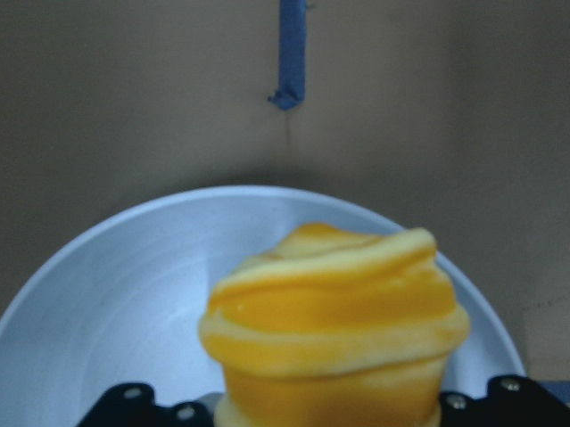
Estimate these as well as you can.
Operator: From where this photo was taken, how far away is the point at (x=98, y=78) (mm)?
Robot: 154 millimeters
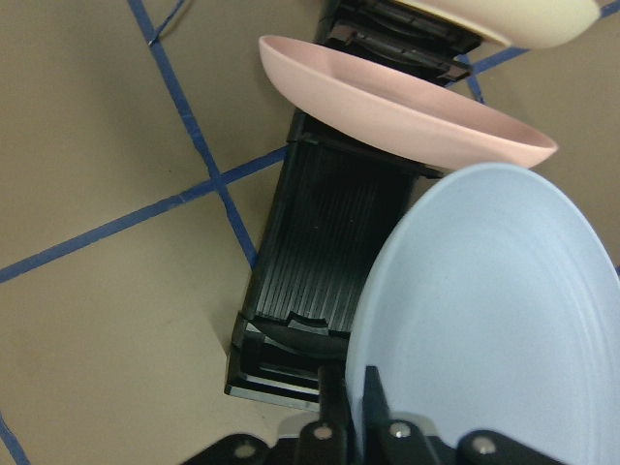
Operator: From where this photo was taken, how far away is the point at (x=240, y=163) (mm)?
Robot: 376 millimeters
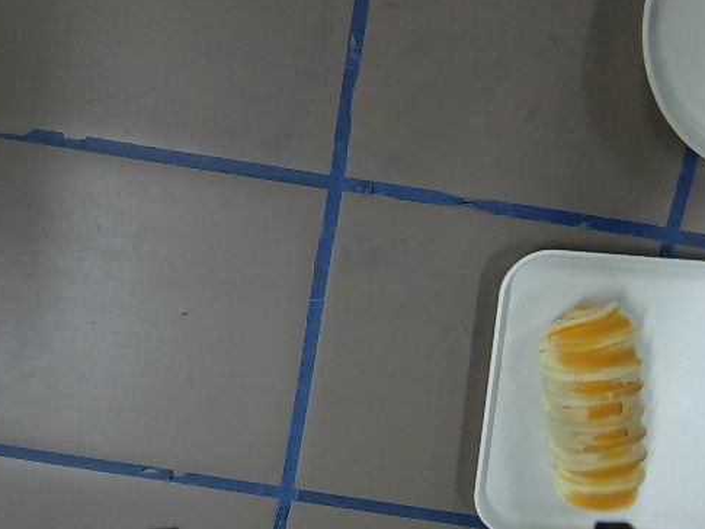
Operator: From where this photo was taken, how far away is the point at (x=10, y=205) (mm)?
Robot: 466 millimeters
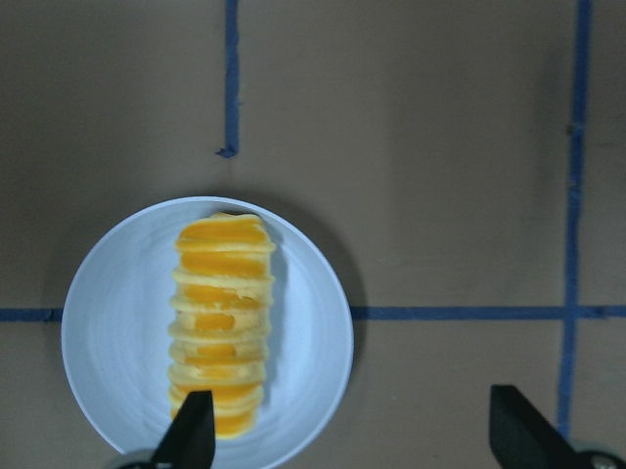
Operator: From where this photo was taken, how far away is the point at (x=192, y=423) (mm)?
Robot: 125 millimeters
